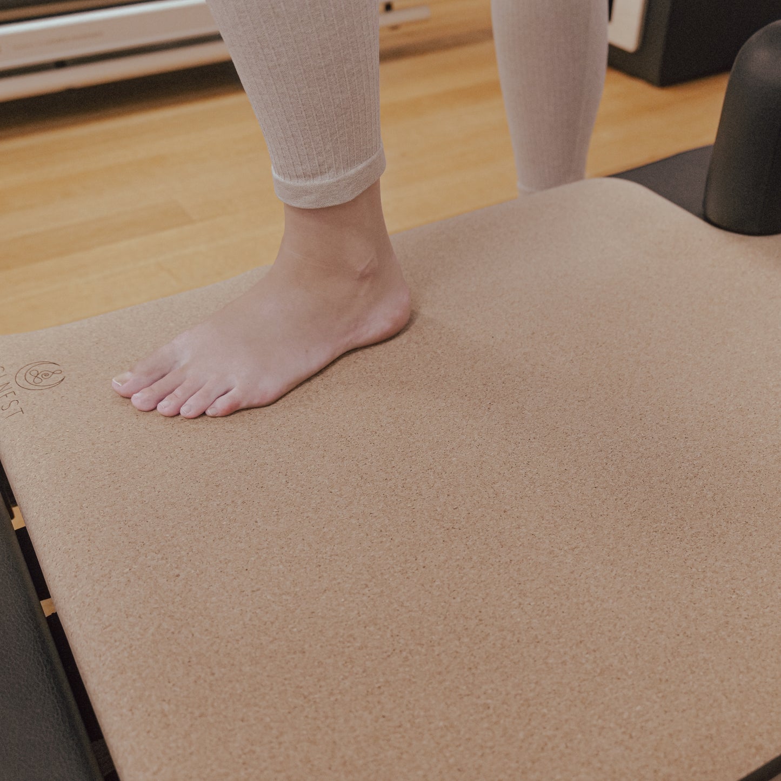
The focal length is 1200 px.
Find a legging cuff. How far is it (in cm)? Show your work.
Pixel: (330, 185)
Edges: (279, 198), (384, 169)
Size in pixels = sqrt((384 - 279)**2 + (198 - 169)**2) = 109 px
Physical size ~ 8.0 cm
Depth = focal length * physical size / size in pixels = 1200 * 8.0 / 109 = 88.1 cm
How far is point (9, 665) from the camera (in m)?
0.724
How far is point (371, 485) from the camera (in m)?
0.812
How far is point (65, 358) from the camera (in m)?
0.934
